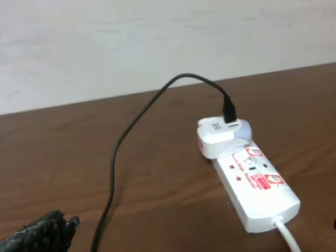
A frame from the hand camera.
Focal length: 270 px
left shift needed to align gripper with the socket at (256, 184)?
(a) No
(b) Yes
(a)
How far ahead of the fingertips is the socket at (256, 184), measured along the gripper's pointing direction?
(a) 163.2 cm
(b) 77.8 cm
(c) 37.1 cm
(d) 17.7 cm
(d)
